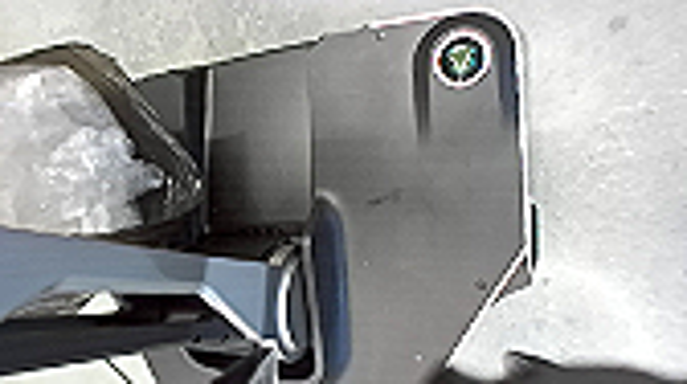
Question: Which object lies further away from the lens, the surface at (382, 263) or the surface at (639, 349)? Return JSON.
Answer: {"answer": "surface at (639, 349)"}

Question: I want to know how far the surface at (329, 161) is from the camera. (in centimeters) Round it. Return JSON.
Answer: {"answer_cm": 43}

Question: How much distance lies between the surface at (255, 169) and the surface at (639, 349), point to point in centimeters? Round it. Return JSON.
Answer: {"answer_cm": 68}

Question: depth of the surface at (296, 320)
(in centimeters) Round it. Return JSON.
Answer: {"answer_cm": 39}

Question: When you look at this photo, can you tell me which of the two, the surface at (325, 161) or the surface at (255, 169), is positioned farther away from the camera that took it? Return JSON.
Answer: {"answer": "surface at (255, 169)"}

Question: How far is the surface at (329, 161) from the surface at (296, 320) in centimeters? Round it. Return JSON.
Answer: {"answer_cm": 18}

